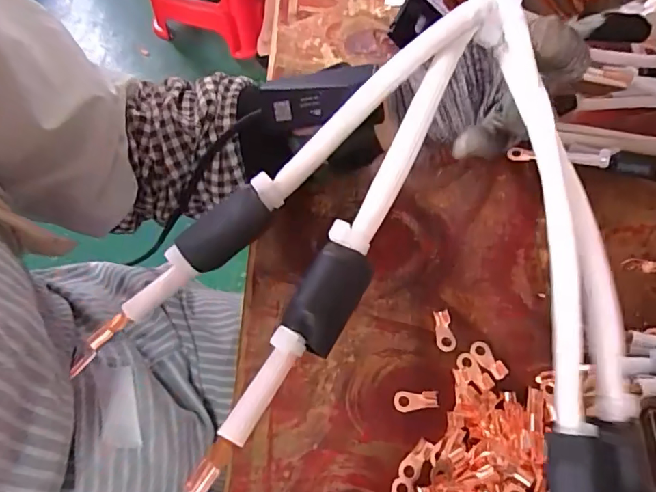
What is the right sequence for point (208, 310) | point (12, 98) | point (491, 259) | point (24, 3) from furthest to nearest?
point (208, 310) > point (491, 259) > point (24, 3) > point (12, 98)

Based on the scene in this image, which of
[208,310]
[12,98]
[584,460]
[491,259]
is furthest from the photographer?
[208,310]

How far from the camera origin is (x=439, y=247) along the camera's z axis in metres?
0.334

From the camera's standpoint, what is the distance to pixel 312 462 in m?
0.270

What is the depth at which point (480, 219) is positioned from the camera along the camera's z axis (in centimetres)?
34.5

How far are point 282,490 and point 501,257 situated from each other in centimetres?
20.1

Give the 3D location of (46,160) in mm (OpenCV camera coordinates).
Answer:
(-152, -46, 262)

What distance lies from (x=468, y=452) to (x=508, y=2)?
0.722ft

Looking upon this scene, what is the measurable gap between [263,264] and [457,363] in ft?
0.454

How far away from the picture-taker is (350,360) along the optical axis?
11.72 inches

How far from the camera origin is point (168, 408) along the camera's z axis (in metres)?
0.354

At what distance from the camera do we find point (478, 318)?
30.9 cm

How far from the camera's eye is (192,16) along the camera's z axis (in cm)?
134.6

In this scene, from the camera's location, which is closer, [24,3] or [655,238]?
[24,3]

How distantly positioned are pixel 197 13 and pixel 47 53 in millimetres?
1228

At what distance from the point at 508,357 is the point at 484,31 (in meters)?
0.194

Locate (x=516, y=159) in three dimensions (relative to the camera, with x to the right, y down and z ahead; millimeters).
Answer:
(138, -63, 355)

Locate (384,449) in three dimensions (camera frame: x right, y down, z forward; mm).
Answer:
(32, 115, 273)

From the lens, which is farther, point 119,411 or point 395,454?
point 119,411

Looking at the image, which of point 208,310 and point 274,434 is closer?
point 274,434

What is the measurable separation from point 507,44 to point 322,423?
0.706 ft

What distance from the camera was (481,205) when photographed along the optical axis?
0.350 meters

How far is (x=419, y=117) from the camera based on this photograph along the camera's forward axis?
16.1cm
